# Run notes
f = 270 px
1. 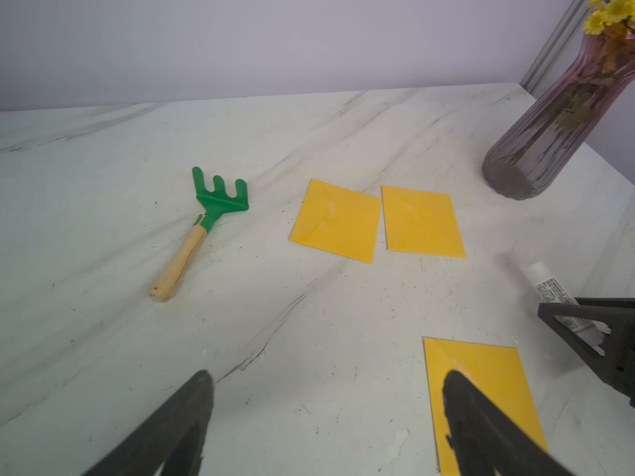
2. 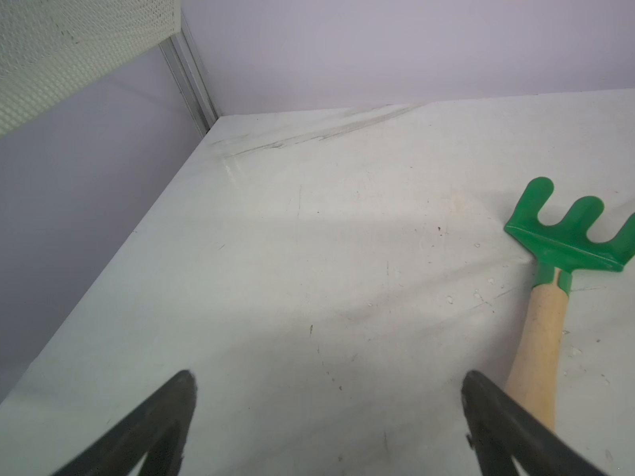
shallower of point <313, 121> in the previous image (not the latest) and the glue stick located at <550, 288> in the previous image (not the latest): the glue stick located at <550, 288> in the previous image (not the latest)
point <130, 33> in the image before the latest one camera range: 42.2 centimeters
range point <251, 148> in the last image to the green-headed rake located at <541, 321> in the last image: 33.5 centimeters
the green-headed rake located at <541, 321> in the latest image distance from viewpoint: 14.1 centimeters
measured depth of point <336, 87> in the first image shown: 56.4 centimeters
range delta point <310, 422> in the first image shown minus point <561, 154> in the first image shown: -11.0 centimeters
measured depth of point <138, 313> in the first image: 28.7 centimeters
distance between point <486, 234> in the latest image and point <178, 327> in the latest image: 24.6 centimeters
